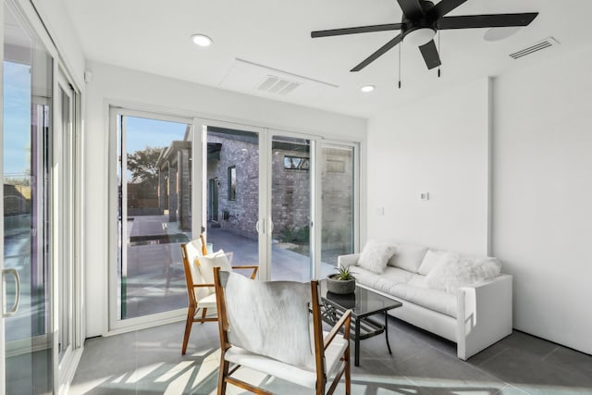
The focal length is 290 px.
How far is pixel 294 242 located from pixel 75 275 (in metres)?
2.54

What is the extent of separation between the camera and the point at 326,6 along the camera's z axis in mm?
2045

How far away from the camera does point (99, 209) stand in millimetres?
2865

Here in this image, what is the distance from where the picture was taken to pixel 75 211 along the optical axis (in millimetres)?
2576

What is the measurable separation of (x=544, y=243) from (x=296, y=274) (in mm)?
2865

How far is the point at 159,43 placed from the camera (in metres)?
2.54

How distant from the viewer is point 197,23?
7.40 feet

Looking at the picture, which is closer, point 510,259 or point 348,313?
point 348,313

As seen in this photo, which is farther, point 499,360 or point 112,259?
point 112,259

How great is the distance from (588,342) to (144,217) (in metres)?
4.40

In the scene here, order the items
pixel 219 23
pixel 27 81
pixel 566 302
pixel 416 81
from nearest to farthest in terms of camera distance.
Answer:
pixel 27 81, pixel 219 23, pixel 566 302, pixel 416 81

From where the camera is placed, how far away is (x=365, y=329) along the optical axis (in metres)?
2.70

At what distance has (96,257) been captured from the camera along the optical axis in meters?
2.86

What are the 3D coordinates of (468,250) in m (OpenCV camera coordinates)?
(2.00, 0.61, 3.38)

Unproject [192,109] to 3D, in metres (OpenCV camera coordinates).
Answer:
(-1.18, -1.01, 3.34)

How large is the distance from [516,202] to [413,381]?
7.02 feet

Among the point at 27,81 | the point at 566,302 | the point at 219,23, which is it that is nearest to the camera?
the point at 27,81

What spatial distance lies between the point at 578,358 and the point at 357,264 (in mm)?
2260

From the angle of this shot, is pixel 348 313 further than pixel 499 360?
No

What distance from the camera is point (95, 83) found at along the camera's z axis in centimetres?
284

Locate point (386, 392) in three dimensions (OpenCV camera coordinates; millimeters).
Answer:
(644, 1395, 2082)

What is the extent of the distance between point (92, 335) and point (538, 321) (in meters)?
4.40

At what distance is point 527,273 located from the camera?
2973 mm
